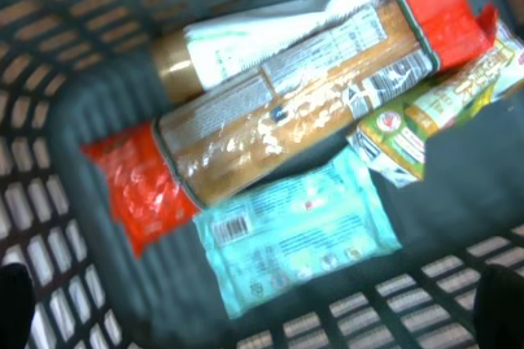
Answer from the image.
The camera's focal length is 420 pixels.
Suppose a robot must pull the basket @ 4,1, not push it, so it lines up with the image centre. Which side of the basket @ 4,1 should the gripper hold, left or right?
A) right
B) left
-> A
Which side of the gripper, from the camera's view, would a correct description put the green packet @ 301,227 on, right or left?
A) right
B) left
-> A
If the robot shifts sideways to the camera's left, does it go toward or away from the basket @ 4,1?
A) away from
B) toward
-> B
